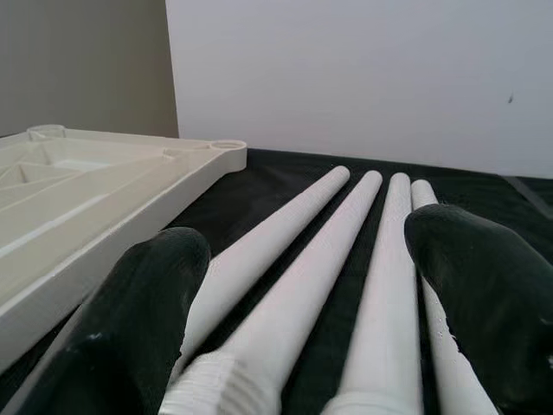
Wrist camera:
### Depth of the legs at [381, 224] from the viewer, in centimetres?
27.9

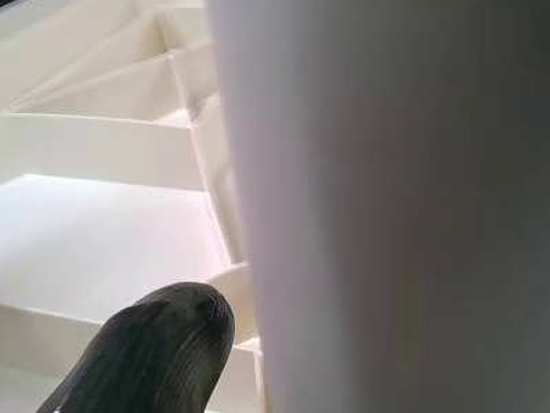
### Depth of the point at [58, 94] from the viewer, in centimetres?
28.7

